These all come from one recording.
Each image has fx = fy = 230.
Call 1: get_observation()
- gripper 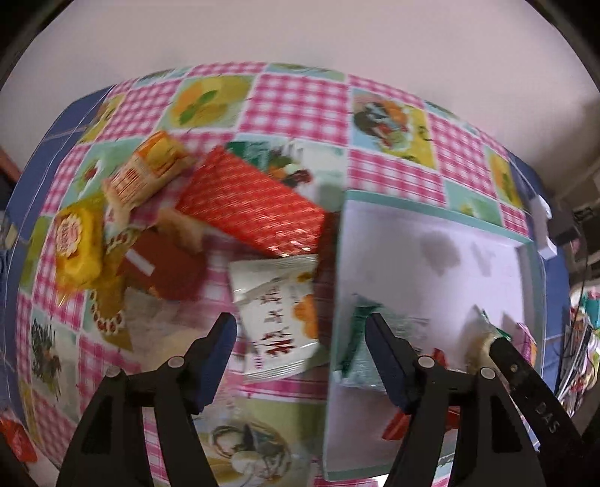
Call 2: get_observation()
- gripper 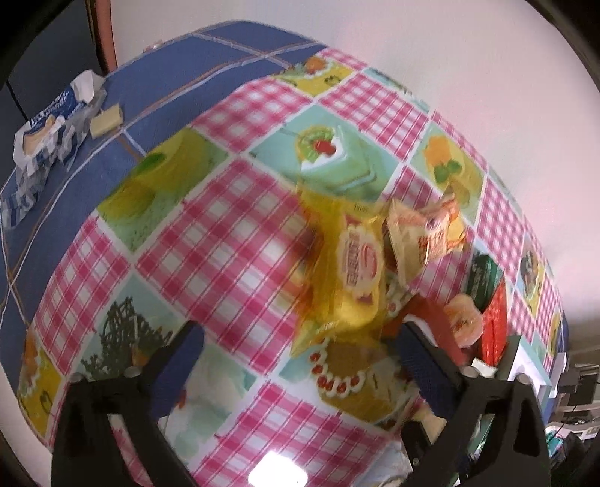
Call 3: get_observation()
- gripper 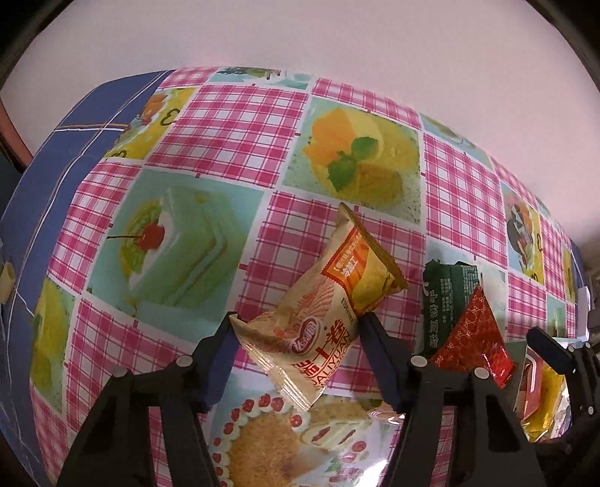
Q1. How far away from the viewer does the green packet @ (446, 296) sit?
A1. Roughly 0.127 m.

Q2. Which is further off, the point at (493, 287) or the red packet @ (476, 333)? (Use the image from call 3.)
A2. The point at (493, 287) is more distant.

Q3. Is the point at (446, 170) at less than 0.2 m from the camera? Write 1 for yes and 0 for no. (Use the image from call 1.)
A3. 0

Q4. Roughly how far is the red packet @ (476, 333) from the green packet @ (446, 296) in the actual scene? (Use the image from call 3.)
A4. roughly 0.034 m

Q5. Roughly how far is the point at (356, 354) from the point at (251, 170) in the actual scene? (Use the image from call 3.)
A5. 0.153 m

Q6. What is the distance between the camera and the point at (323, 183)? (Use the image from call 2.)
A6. Roughly 0.190 m.

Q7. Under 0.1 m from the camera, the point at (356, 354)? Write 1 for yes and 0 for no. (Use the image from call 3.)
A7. 0

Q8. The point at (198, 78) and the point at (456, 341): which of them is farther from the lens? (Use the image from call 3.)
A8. The point at (198, 78) lies farther out.

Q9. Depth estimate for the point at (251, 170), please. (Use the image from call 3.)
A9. Estimated at 0.168 m.

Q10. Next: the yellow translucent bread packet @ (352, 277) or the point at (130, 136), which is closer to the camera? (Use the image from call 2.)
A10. It looks like the yellow translucent bread packet @ (352, 277) is nearer.

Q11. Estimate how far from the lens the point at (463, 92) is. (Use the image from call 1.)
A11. 0.239 m.

